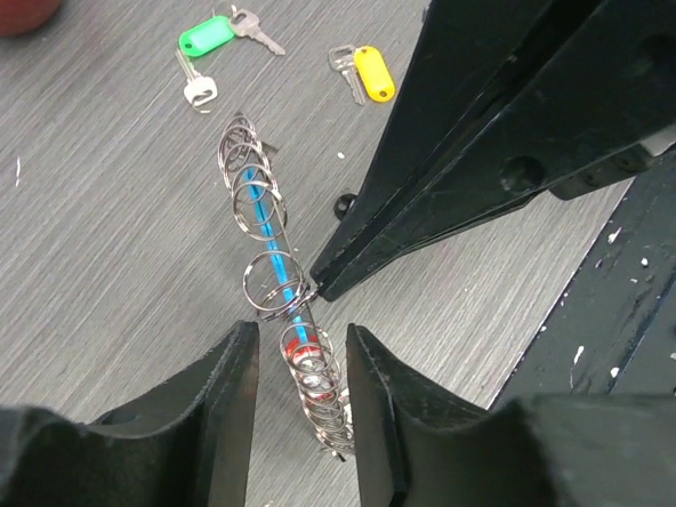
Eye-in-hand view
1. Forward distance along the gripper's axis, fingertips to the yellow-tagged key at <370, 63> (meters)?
0.267
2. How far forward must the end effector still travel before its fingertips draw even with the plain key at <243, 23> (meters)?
0.301
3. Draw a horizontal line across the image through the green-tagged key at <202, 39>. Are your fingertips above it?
no
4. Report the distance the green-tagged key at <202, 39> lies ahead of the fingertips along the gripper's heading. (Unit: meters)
0.282
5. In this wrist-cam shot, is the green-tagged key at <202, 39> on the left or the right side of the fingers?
left
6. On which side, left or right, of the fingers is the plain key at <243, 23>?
left
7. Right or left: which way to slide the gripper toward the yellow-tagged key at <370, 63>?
right
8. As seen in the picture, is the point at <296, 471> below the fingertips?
yes
